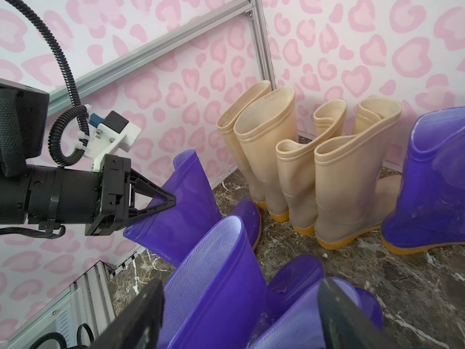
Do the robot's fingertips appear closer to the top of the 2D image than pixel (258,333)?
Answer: Yes.
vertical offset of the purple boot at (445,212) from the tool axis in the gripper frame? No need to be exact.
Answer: The gripper should go 12 cm down.
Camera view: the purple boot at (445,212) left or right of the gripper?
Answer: My answer: right.
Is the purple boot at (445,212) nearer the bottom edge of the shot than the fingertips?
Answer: No.
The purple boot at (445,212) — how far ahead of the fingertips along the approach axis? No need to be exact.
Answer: 21 cm from the fingertips.
